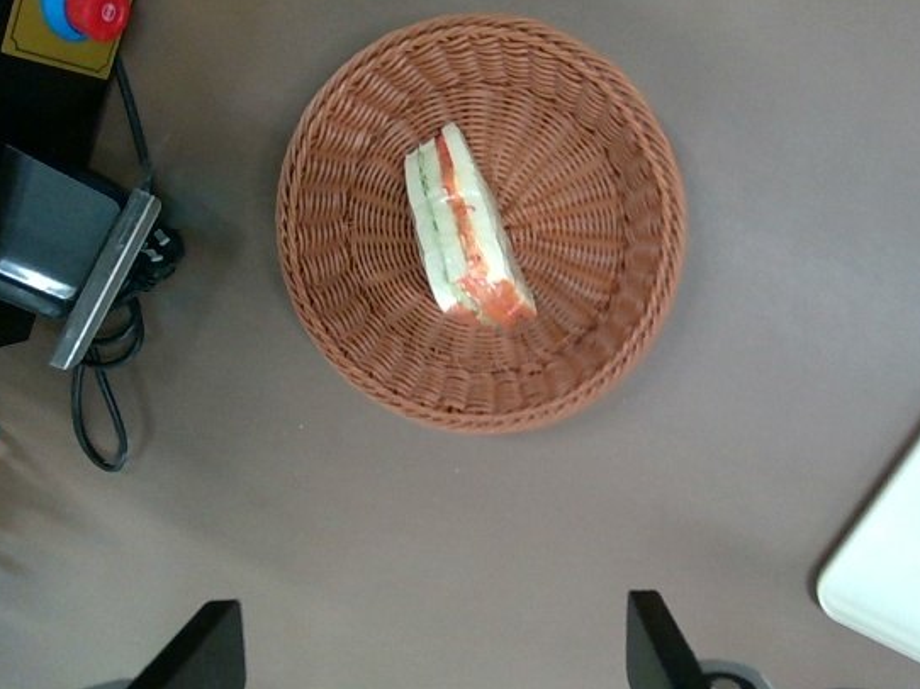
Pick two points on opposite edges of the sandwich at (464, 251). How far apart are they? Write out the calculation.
Physical size ≈ 14.6 cm
Endpoints: (422, 143), (495, 328)
Apparent size = sqrt((495 - 422)^2 + (328 - 143)^2) = 199 px
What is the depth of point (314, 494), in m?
0.590
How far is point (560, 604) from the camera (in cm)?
60.7
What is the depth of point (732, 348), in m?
0.537
